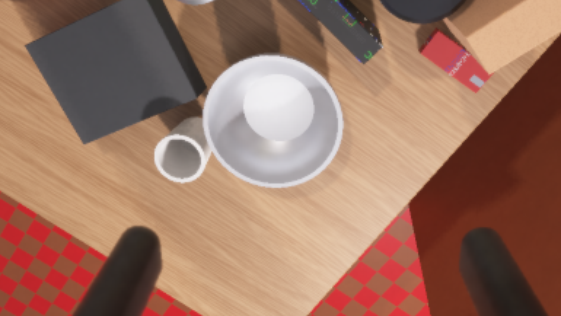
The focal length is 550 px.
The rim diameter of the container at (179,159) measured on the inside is 1.6 inches.
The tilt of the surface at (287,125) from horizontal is 0 deg.
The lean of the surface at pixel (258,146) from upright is 50 deg.
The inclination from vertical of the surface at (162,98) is 90 deg.
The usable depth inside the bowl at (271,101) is 1.8 inches.
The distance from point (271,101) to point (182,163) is 4.3 inches.
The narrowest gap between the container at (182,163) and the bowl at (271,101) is 0.2 inches.
